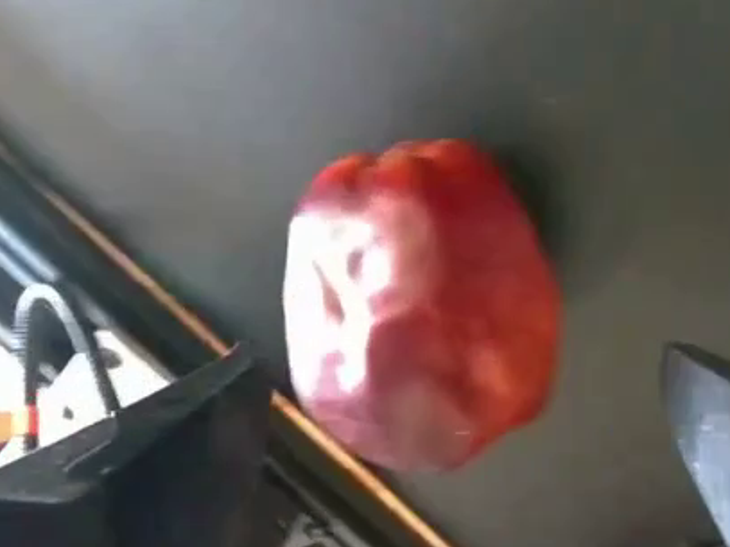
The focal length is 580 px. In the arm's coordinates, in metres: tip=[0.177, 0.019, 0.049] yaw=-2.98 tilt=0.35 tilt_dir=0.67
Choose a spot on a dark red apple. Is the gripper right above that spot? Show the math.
Dark red apple: at (422, 303)
Spot straight below the gripper: (496, 301)
Error right in the picture ~ -0.014 m
Error up in the picture ~ 0.001 m
Picture right, in the arm's axes = (cos(yaw), sin(yaw)) = (cos(-2.98), sin(-2.98)) = (-0.987, -0.161)
Picture up, in the arm's axes = (-sin(yaw), cos(yaw)) = (0.161, -0.987)
Move = error right * picture right + error up * picture up = -0.014 * (-0.987, -0.161) + 0.001 * (0.161, -0.987) = (0.014, 0.001) m
Target = tip + move = (0.177, 0.019) + (0.014, 0.001) = (0.191, 0.020) m
Distance to move = sqrt(0.014**2 + 0.001**2) = 0.014 m
Lined up (within 0.02 m)? 0.014 < 0.02, so yes
